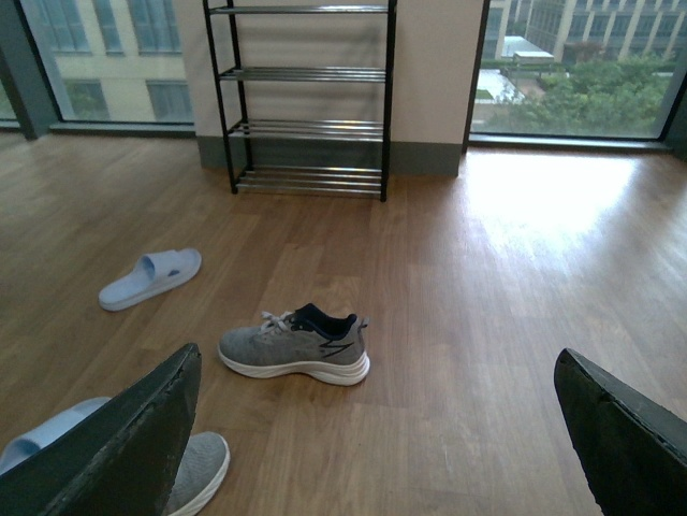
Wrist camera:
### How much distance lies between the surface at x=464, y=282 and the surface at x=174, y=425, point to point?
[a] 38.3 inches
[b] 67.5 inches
[a]

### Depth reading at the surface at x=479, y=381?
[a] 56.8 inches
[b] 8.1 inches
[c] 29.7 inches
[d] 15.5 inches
[c]

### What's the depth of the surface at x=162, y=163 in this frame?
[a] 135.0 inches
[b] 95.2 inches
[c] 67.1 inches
[c]

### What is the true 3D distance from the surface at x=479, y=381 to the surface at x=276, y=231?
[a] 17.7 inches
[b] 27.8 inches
[b]

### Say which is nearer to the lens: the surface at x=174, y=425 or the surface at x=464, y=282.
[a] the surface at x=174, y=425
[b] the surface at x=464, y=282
[a]

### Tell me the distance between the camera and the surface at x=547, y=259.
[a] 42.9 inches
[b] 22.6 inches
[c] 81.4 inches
[a]

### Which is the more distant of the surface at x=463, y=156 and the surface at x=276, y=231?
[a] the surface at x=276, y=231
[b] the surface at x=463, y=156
[b]

